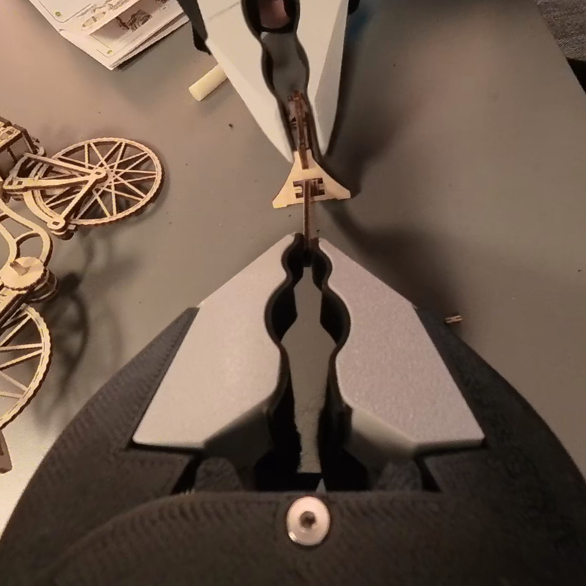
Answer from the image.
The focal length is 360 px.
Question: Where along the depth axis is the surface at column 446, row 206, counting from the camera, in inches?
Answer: ~6.6 in

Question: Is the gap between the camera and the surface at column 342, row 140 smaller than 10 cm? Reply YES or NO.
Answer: NO

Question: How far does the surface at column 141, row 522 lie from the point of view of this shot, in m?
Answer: ~0.053 m

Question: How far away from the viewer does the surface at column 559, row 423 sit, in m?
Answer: ~0.127 m

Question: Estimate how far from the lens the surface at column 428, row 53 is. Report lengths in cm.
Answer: ~20.5 cm

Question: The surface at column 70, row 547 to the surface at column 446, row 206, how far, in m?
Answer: ~0.173 m

